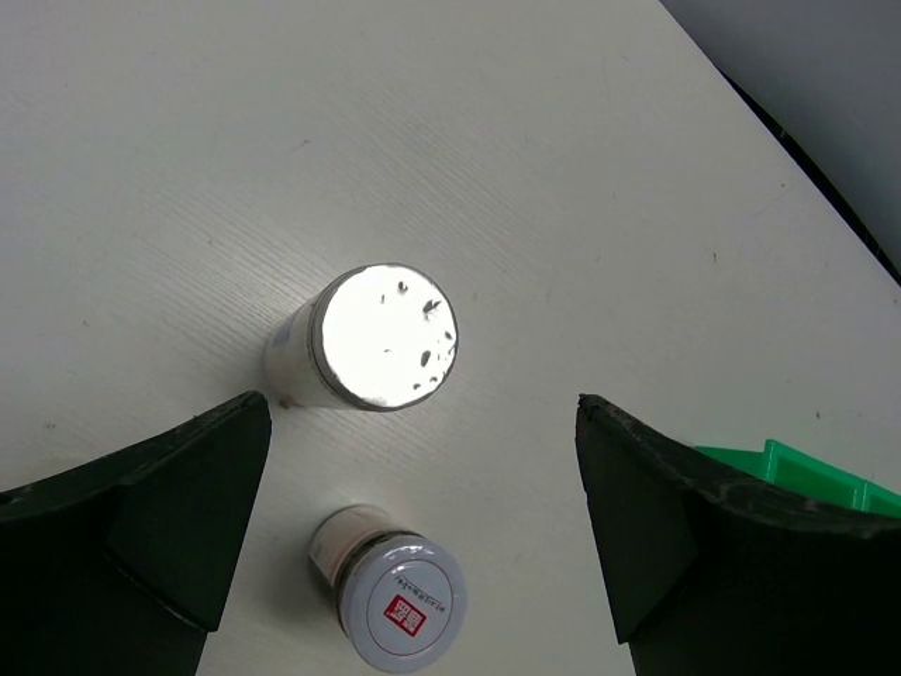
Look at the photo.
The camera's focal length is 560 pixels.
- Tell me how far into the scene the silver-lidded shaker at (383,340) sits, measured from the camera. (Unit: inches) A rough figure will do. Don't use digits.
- Eight inches.
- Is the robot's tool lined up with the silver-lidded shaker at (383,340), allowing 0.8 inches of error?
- No.
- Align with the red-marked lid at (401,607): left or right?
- Left.
